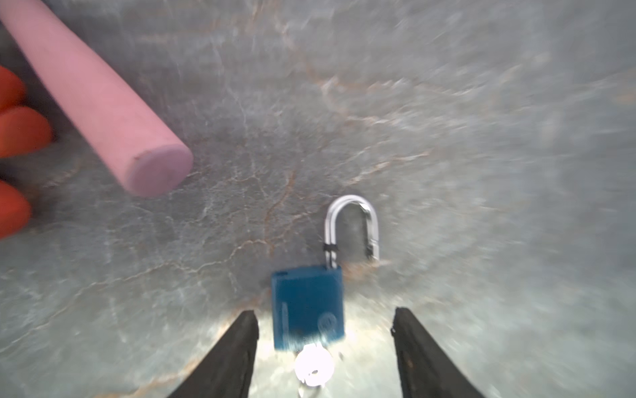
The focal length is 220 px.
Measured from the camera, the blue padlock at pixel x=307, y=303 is 0.11 metres away.
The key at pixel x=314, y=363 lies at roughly 0.12 metres from the camera.
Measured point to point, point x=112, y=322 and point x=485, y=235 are 0.22 metres apart.
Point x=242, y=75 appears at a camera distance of 0.12 metres.
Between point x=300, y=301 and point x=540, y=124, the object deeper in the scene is point x=540, y=124.
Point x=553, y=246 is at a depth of 0.15 metres.
